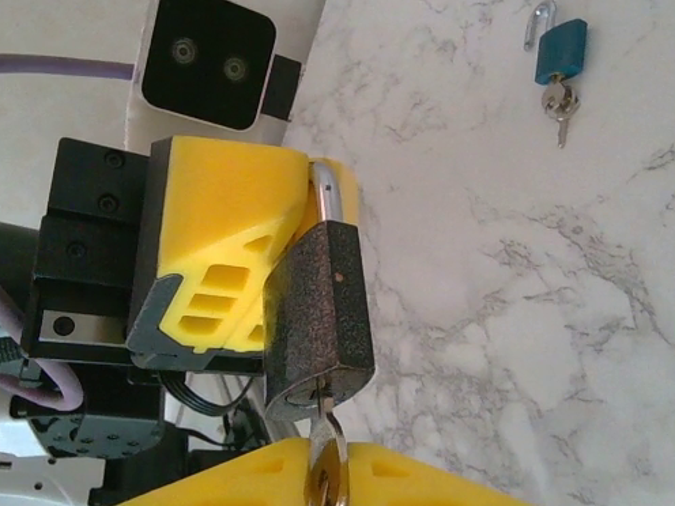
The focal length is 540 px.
**Give me the depth of the surface at <308, 325>. Round it.**
It's 9 cm away.

**Estimate how far from the lens the surface at <402, 57> is. Round it.**
42 cm or so.

**Judge whether the surface at <549, 268> lies more than 10 cm away from the camera. Reply YES or NO.**
YES.

